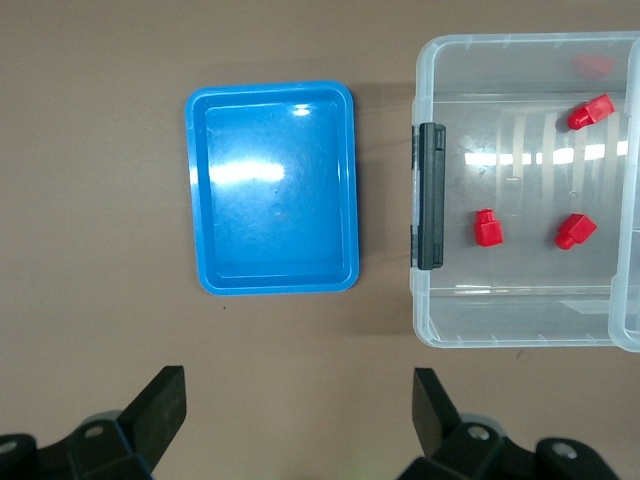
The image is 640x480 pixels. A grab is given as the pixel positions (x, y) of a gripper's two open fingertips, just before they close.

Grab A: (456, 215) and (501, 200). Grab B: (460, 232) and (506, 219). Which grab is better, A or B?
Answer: B

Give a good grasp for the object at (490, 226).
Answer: [[470, 207], [498, 247]]

